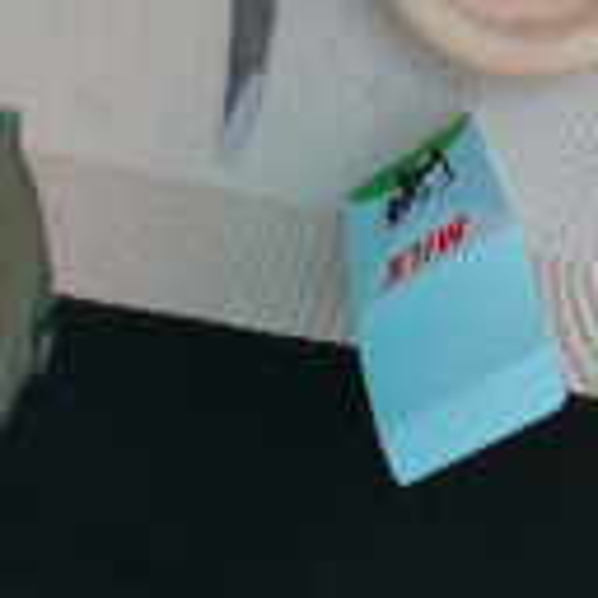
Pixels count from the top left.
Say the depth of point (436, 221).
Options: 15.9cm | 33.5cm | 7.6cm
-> 15.9cm
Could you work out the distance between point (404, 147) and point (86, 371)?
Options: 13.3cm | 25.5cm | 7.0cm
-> 13.3cm
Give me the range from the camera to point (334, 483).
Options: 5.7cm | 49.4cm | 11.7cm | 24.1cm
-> 24.1cm
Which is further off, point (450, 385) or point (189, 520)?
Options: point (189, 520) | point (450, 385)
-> point (189, 520)
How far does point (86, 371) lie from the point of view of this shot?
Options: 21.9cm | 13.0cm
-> 21.9cm
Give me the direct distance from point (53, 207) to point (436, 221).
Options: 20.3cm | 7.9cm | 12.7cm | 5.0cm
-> 12.7cm
